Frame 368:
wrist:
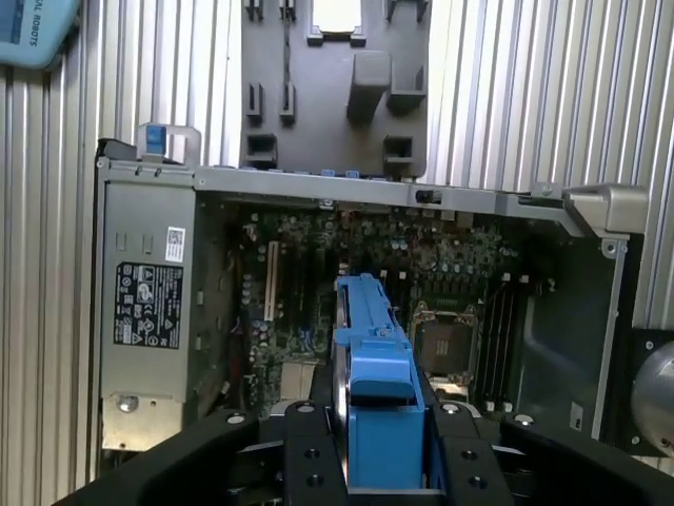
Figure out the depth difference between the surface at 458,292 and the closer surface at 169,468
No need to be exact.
38 centimeters
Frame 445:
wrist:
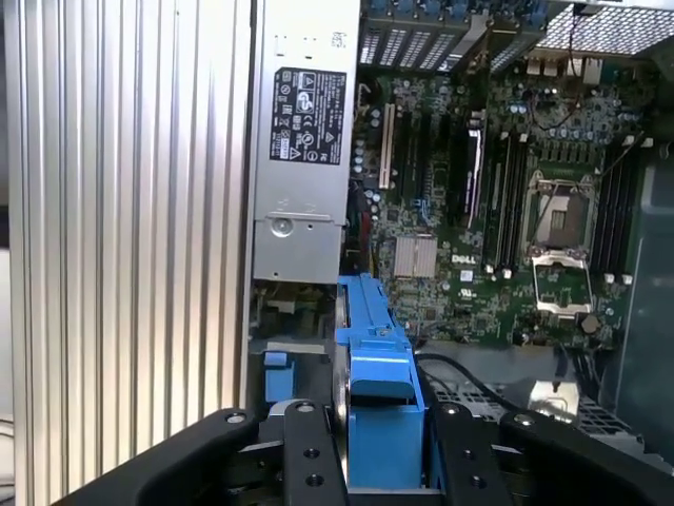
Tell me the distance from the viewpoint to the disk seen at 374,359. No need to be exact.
12 centimeters
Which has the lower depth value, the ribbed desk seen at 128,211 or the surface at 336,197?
The surface at 336,197
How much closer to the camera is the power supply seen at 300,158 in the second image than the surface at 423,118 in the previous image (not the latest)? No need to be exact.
16 centimeters
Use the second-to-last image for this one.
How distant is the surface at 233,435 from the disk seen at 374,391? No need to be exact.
4 centimeters
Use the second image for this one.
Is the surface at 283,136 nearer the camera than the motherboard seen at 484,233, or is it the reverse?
The surface at 283,136
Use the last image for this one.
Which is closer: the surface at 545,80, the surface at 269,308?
The surface at 269,308
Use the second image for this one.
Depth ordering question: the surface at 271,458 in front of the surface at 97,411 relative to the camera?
Yes
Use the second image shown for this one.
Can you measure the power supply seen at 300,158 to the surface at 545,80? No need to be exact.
30 centimeters
